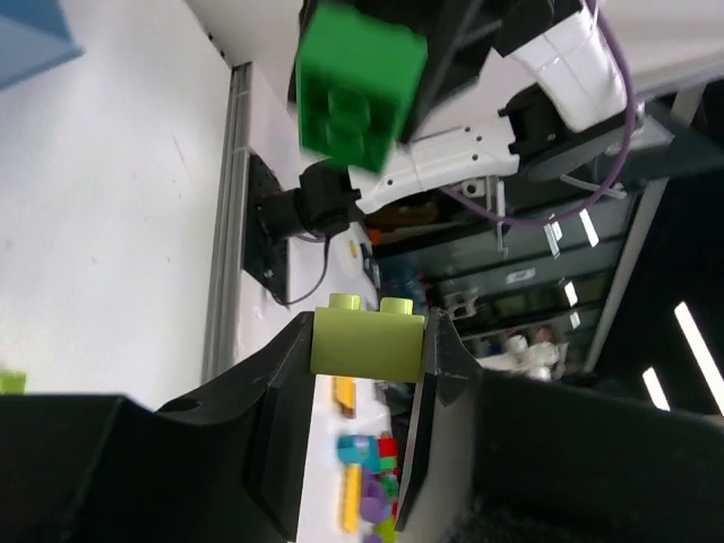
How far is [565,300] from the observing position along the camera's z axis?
15.471 feet

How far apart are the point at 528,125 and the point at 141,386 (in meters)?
0.461

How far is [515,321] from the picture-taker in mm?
5001

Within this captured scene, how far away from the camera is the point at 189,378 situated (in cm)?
40.5

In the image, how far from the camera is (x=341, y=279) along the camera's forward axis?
35.24 inches

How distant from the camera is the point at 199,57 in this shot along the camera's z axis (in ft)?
1.860

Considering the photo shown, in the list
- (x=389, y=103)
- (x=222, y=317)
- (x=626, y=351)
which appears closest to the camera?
(x=389, y=103)

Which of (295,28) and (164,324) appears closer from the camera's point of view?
(164,324)

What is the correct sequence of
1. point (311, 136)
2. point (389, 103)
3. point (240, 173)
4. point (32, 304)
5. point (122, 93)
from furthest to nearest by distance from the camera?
1. point (240, 173)
2. point (122, 93)
3. point (32, 304)
4. point (311, 136)
5. point (389, 103)

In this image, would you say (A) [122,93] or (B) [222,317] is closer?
(A) [122,93]

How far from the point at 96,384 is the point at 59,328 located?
47 mm

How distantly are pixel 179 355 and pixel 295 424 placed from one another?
331 millimetres

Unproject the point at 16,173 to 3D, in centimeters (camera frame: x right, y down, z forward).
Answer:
(-23.0, -6.8, 29.2)

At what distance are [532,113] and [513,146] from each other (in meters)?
0.041

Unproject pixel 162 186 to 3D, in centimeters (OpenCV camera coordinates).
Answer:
(-19.6, -8.8, 43.5)

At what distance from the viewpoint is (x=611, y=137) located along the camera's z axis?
445mm

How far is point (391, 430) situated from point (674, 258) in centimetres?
354.7

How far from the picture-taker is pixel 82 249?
327 millimetres

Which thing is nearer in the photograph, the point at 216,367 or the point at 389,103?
the point at 389,103

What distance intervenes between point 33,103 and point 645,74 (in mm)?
941

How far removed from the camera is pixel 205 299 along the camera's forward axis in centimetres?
45.6

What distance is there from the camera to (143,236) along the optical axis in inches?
15.42

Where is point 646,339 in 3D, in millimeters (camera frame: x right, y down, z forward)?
(2617, 591, 4048)
